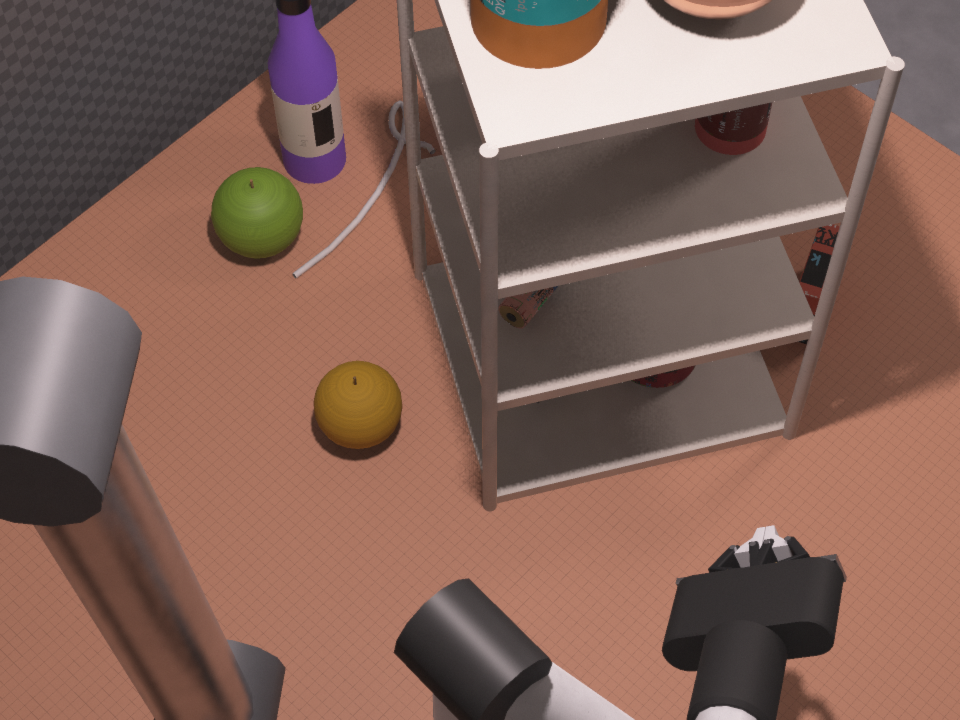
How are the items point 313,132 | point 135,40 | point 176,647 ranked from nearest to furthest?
point 176,647 < point 313,132 < point 135,40

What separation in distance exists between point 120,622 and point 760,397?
2.348 feet

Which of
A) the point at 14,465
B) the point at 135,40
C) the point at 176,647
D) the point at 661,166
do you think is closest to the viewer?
the point at 14,465

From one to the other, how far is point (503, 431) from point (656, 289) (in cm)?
20.1

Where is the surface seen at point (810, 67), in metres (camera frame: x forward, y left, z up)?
(1.138, -0.209, 0.185)

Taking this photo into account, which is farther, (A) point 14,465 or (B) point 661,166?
(B) point 661,166

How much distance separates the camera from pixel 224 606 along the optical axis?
1.47m

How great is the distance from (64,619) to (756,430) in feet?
1.96

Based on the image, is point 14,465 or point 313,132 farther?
point 313,132

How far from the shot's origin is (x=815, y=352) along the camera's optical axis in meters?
1.42

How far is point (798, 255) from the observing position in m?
1.65

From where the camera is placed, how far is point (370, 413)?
1.49 meters

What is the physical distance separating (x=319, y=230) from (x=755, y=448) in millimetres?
448

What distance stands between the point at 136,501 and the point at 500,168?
0.47 meters

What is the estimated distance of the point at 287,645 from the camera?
1.45m

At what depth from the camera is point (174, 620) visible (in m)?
1.02

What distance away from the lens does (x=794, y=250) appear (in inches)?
64.91

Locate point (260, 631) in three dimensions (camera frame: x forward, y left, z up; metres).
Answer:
(1.455, 0.178, -0.220)

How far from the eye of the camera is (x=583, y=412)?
1546 millimetres

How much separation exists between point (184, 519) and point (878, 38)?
2.310ft

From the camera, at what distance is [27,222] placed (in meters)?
1.84

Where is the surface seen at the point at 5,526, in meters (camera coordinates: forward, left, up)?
(1.506, 0.397, -0.139)
